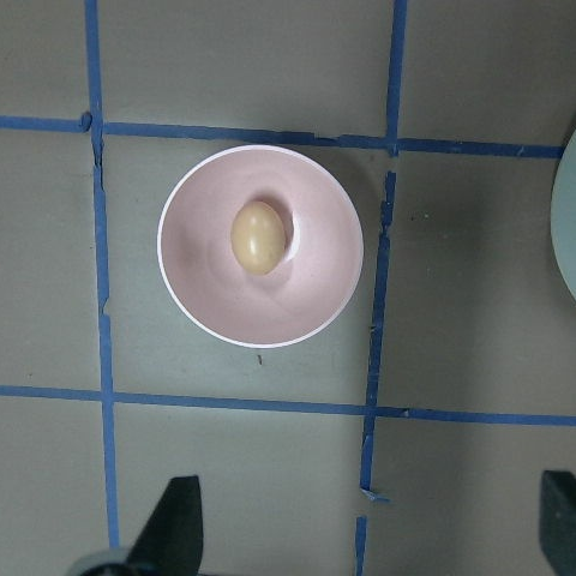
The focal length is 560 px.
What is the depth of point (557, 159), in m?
0.450
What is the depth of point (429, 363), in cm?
49.4
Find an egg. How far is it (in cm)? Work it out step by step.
Pixel: (257, 234)
Opposite edges: (258, 201), (258, 274)
Apparent span = 274 − 201 = 73 px
Real span ≈ 5.7 cm
Distance = focal length × real span ÷ apparent span = 560 × 5.7 ÷ 73 = 43.7 cm
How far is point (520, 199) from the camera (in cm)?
45.8
